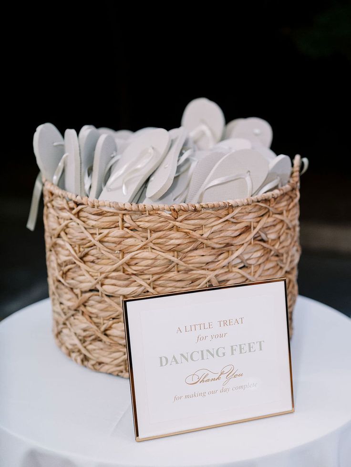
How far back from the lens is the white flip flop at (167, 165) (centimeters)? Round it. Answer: 130 cm or so.
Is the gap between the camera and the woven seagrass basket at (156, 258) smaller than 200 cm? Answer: Yep
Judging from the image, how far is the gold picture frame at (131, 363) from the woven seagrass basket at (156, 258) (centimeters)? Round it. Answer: Straight line: 19 cm.
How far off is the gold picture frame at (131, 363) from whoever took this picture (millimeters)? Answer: 1143 mm, roughly.
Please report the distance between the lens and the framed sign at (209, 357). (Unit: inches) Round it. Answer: I'd estimate 46 in.
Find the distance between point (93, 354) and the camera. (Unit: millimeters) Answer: Somewhere near 1322 mm.
